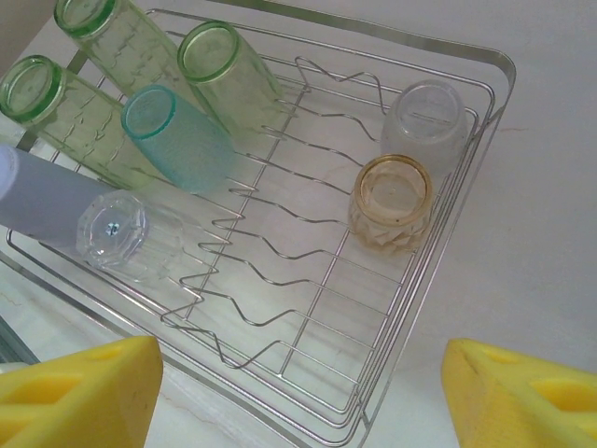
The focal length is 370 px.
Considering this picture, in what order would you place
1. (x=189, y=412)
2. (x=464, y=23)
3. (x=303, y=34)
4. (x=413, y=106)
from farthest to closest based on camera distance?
1. (x=303, y=34)
2. (x=464, y=23)
3. (x=189, y=412)
4. (x=413, y=106)

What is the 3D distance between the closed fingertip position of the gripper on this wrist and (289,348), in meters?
0.270

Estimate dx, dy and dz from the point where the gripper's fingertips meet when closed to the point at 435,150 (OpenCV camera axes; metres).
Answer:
(0.103, -0.089, 0.182)

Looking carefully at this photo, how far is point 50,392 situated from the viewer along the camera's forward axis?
7.2 centimetres

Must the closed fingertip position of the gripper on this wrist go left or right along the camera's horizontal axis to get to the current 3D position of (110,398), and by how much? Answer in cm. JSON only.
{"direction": "left", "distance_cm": 3.8}

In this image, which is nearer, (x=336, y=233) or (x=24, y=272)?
(x=336, y=233)

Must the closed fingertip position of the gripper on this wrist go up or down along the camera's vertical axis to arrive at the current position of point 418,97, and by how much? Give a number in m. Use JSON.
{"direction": "up", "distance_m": 0.129}

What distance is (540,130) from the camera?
1.139ft

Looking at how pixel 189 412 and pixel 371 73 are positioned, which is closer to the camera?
pixel 189 412

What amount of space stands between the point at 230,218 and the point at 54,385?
1.075 ft

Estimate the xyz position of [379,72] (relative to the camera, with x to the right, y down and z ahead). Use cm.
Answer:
(9.2, -16.9, 40.6)

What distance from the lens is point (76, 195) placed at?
13.47 inches

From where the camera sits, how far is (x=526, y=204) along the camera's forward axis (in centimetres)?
33.2

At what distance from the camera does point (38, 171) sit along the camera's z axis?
31.1 centimetres

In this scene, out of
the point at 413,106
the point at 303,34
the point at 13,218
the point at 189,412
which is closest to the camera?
the point at 413,106

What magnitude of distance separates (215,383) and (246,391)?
35 mm

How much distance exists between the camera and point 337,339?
341mm

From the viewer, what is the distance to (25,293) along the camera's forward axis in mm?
447

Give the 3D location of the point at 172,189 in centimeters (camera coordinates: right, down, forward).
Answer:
(-14.5, -4.0, 42.5)

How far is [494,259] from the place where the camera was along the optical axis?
1.072 feet

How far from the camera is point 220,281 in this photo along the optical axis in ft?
1.266

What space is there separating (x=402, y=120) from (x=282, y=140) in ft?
0.539

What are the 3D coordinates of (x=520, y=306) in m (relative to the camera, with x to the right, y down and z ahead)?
(0.192, 0.071, 0.311)

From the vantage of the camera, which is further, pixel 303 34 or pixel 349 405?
pixel 303 34

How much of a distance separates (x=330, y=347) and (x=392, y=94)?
0.881 ft

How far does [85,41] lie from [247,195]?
0.200 metres

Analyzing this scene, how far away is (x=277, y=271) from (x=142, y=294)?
156 mm
